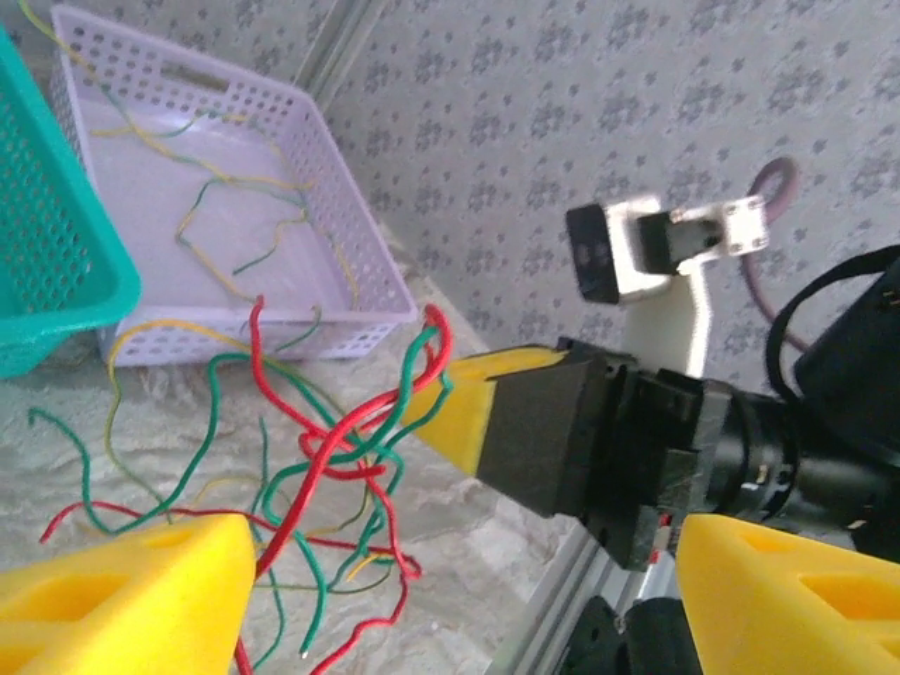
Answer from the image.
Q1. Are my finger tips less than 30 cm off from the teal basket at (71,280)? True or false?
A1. False

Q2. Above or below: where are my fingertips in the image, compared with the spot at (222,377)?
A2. Below

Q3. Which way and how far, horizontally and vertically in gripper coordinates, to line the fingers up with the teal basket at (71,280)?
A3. 24.6 cm to the left, 4.3 cm down

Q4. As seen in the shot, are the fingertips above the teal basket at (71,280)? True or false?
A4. False

